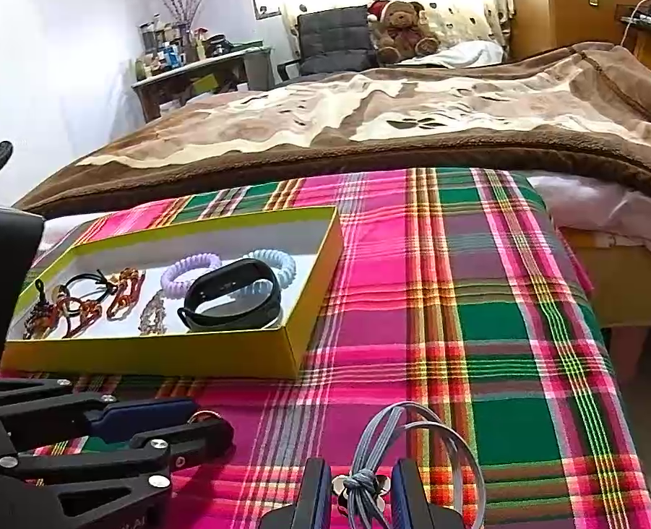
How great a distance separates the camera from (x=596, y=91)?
1166mm

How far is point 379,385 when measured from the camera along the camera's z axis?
0.212 meters

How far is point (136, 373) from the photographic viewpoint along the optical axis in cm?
25.2

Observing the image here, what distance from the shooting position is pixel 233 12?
97.91 inches

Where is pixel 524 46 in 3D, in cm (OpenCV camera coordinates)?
(101.0, -122.8, 201.8)

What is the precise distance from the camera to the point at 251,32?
8.335 feet

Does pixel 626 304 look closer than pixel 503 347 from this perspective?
No

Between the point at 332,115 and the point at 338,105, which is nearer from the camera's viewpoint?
the point at 332,115

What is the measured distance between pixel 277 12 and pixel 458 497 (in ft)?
9.518

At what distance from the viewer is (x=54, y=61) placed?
1709mm

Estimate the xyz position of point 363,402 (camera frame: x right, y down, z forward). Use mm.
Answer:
(18, 65, 205)

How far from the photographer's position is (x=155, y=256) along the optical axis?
0.385 meters

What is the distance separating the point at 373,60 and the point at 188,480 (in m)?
2.516

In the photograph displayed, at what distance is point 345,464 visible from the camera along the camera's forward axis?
17.6cm

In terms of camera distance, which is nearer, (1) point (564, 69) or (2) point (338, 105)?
(2) point (338, 105)

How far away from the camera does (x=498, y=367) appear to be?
207 millimetres

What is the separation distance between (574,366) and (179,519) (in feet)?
0.672

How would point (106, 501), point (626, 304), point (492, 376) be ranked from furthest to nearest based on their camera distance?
point (626, 304) > point (492, 376) > point (106, 501)

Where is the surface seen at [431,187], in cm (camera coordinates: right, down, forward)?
(10.0, -7.6, 41.6)

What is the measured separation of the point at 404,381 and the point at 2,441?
18.1cm

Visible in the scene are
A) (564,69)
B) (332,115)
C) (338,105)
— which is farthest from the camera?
(564,69)

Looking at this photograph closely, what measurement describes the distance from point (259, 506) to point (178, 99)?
9.124ft

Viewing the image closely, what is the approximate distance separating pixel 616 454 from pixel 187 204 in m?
0.488
